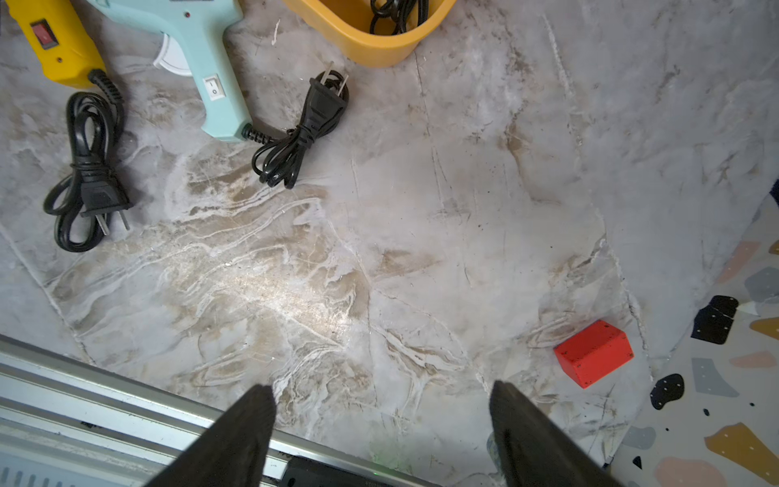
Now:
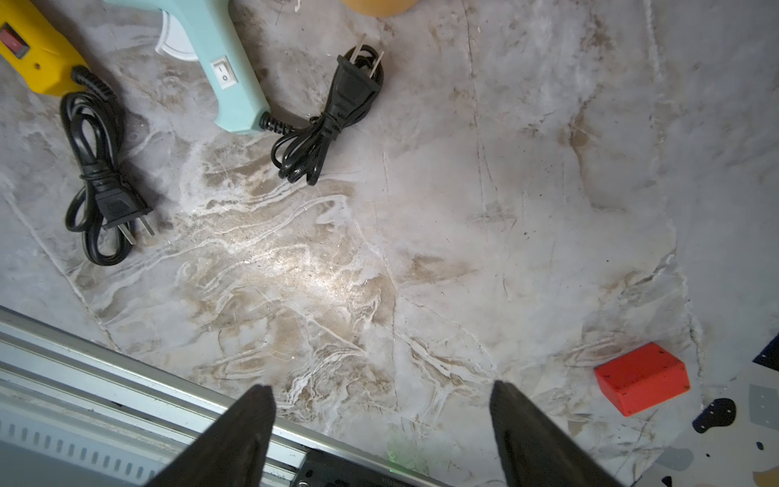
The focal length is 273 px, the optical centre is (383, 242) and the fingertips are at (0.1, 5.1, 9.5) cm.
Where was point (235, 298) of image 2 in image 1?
[216, 301]
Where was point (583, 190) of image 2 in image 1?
[523, 186]
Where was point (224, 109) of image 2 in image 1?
[211, 118]
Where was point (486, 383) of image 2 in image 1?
[459, 370]
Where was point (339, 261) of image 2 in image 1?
[316, 258]
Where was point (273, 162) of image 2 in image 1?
[253, 169]
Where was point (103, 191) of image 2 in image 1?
[89, 182]
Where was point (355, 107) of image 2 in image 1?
[326, 120]
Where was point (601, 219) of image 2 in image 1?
[541, 210]
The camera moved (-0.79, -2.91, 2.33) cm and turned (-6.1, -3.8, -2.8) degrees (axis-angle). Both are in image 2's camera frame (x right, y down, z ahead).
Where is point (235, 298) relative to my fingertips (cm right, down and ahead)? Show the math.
In image 1: (216, 301)
Lens distortion: small
Without the rotation = (216, 301) rotated by (6.1, 3.8, 2.8) degrees = (240, 262)
Shift in y = 262 − 298 = -36 px
Pixels from centre = 262 − 242 = 20 px
Depth = (focal length × move down − pixels from centre × move ahead) / shift = (273 × (-2.91) − 20 × 2.33) / (-36) = (-794.43 − 46.6) / (-36) = -841.03 / (-36) = 23.4 cm
Right of the camera ≈ -12.7 cm
Down from the camera ≈ 4.5 cm
From the fingertips = (right, down, depth) − fingertips = (-12.7, 4.5, 23.4) − (0.1, 5.1, 9.5) = (-12.8, -0.6, 13.9) cm
Between the fingers? no
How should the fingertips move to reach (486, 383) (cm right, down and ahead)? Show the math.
In image 1: (459, 370)
Lens distortion: small
Without the rotation = (459, 370) rotated by (6.1, 3.8, 2.8) degrees = (470, 342)
Shift in y = 342 − 383 = -41 px
Pixels from centre = 342 − 242 = 100 px
Depth = (focal length × move down − pixels from centre × move ahead) / shift = (273 × (-2.91) − 100 × 2.33) / (-41) = (-794.43 − 233) / (-41) = -1027.43 / (-41) = 25.1 cm
Right of the camera ≈ 9.5 cm
Down from the camera ≈ 12.1 cm
From the fingertips = (right, down, depth) − fingertips = (9.5, 12.1, 25.1) − (0.1, 5.1, 9.5) = (9.4, 7.0, 15.6) cm
Between the fingers? no
